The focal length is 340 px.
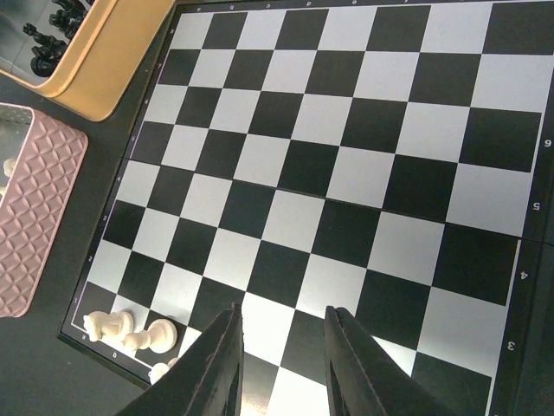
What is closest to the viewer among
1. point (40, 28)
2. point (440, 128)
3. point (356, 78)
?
point (440, 128)

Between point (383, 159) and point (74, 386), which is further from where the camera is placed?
point (74, 386)

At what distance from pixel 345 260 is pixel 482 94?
0.113 metres

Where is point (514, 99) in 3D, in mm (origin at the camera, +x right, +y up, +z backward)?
(123, 56, -170)

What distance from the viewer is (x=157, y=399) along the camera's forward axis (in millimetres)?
52

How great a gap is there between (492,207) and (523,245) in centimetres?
2.2

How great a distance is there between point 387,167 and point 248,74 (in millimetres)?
118

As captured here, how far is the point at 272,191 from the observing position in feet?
0.681

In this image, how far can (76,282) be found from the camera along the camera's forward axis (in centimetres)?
25.0

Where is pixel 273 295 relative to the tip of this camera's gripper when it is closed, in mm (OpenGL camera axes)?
(-3, -16, -96)

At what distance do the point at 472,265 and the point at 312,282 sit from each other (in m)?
0.079

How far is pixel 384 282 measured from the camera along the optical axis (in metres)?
0.172

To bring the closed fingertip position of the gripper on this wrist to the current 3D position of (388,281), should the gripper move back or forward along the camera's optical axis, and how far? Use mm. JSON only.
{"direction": "forward", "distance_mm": 76}

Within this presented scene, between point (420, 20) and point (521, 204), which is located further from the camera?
point (420, 20)

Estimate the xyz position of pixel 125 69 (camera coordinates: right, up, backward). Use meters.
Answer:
(-0.130, 0.122, -0.294)

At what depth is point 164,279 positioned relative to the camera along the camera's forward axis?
0.726ft

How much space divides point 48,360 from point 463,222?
0.309 meters

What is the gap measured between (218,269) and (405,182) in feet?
0.392

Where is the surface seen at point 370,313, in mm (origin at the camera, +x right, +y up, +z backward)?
(49, -53, -171)

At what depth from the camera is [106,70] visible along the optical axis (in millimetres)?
280

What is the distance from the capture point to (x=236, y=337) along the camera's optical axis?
3.38 inches

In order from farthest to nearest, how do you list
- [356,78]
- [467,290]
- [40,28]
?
[40,28] → [356,78] → [467,290]

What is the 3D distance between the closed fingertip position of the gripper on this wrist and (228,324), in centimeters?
2.2

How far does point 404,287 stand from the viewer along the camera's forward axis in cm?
16.8

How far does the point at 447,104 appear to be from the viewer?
182mm

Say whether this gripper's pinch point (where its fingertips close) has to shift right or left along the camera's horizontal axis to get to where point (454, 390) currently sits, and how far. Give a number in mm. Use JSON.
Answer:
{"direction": "right", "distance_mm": 79}

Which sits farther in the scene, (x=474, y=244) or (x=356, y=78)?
(x=356, y=78)
